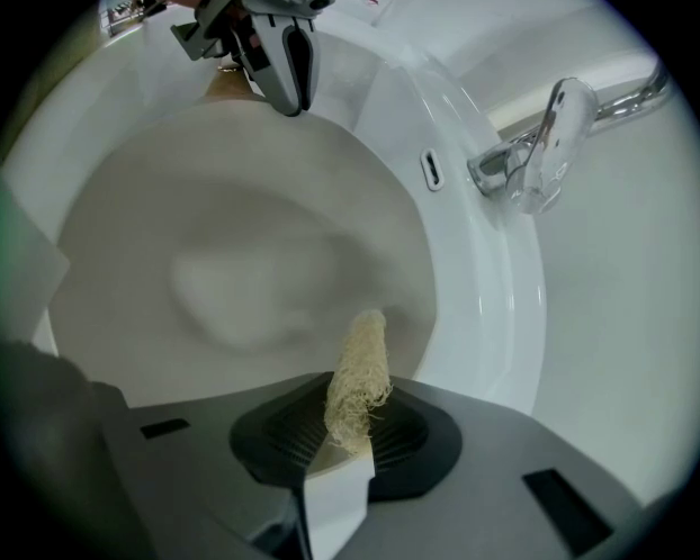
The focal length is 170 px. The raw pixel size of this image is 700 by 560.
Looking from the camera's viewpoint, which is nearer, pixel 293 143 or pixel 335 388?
pixel 335 388

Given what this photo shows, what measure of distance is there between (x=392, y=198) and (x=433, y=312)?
0.126 meters

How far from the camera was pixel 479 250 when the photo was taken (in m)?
0.131

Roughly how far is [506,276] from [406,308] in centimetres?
12.8

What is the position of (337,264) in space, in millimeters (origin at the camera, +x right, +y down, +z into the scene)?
(-15, -17, 195)

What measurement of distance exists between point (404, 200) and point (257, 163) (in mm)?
170

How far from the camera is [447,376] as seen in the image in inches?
5.06

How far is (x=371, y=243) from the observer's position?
0.189m

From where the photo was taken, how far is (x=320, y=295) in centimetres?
18.0

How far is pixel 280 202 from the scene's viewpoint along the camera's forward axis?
0.183 m

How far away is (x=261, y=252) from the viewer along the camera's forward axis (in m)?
0.171

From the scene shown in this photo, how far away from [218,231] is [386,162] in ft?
0.715

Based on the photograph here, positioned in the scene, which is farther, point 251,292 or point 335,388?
point 251,292

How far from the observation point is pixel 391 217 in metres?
0.177

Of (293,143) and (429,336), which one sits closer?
(429,336)

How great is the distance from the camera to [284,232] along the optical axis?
184 mm

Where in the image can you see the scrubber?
[359,369]

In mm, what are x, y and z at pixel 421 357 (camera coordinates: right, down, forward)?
(55, 59, 117)
